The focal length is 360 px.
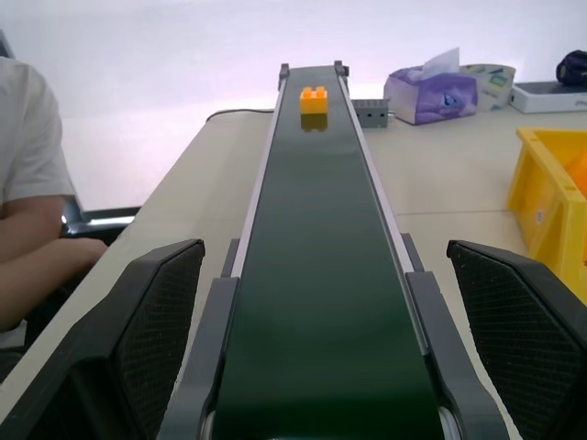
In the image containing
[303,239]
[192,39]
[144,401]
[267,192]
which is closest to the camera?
[144,401]

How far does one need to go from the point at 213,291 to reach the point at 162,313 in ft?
0.301

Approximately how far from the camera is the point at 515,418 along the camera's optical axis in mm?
74

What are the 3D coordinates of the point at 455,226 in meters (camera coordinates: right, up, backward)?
(0.152, -0.005, -0.338)

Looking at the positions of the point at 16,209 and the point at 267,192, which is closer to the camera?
the point at 267,192

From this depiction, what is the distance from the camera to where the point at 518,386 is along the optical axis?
7.3cm

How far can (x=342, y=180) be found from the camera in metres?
0.269

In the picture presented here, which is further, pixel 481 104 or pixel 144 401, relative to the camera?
pixel 481 104

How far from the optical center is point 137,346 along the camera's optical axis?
2.48 inches

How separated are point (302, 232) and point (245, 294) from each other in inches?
2.44

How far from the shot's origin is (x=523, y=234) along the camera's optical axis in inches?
12.53

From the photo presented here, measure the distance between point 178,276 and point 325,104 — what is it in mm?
372

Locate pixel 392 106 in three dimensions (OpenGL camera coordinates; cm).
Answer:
(16.8, 19.3, -60.9)

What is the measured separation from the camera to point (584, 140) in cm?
31.5

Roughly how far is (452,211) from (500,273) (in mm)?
304

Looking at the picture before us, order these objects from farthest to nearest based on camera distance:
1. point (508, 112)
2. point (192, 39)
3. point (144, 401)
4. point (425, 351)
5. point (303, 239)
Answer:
point (192, 39) > point (508, 112) > point (303, 239) > point (425, 351) > point (144, 401)

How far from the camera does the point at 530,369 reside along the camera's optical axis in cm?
7.0

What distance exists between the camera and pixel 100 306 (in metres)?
0.065

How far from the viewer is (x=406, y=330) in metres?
0.147

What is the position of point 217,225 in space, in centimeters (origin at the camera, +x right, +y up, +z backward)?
(-7.6, -0.5, -37.1)

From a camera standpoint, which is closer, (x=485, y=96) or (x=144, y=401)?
(x=144, y=401)

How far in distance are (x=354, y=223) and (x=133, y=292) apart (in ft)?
0.543

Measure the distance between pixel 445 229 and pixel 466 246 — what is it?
10.07 inches
